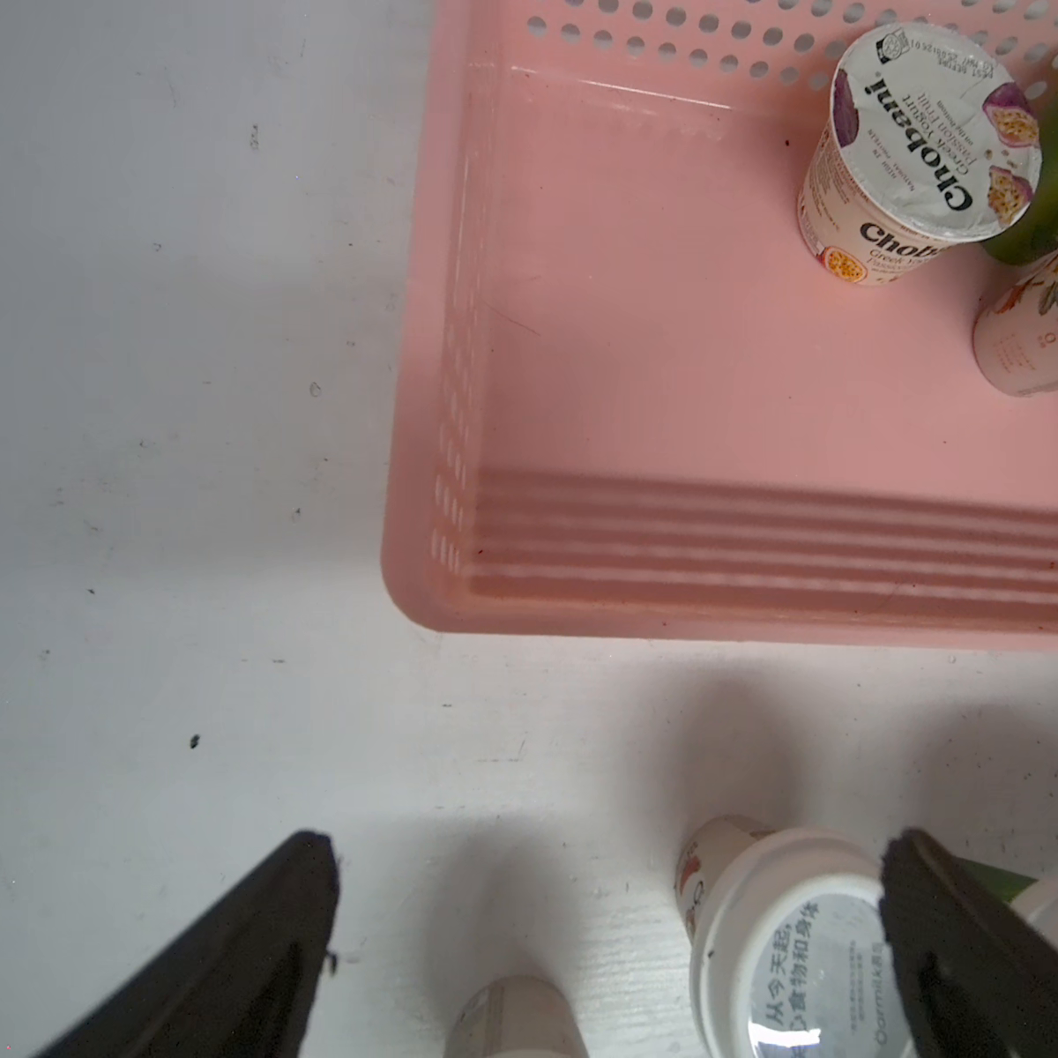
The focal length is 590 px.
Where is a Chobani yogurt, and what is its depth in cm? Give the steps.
Pixel: (923, 170)
Endpoints: (823, 133), (1032, 195)
Size in pixels = sqrt((1032 - 823)^2 + (195 - 133)^2) = 218 px
True size: about 9.0 cm
Distance = focal length * true size / size in pixels = 590 * 9.0 / 218 = 24.4 cm
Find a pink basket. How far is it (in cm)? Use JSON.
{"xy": [705, 443], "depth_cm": 26.2}
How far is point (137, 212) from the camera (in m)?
0.241
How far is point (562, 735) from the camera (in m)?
0.233
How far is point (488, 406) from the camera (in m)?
0.248
